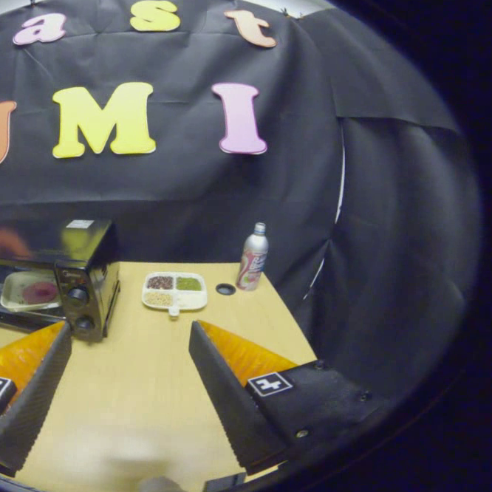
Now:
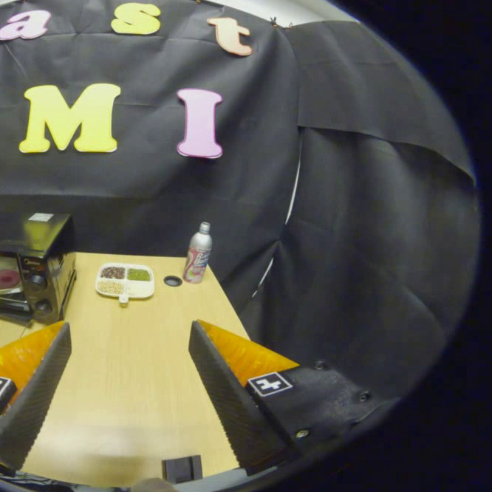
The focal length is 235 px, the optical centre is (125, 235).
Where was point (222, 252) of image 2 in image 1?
[274, 255]
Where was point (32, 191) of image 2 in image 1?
[69, 198]
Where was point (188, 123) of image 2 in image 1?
[227, 118]
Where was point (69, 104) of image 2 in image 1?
[101, 105]
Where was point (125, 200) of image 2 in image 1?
[170, 204]
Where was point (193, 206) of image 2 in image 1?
[241, 207]
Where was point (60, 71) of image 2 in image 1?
[86, 72]
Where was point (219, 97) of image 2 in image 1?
[254, 90]
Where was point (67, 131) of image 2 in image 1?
[102, 134]
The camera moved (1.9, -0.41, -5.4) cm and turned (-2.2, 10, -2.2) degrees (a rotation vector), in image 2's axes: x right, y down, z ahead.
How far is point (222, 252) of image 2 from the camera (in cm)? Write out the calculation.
In image 1: (274, 255)
Lens distortion: too large to triangulate
Depth by eye ~ 87.2 cm
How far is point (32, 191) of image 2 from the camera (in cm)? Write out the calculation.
In image 1: (69, 198)
Lens distortion: too large to triangulate
Depth by eye ~ 78.1 cm
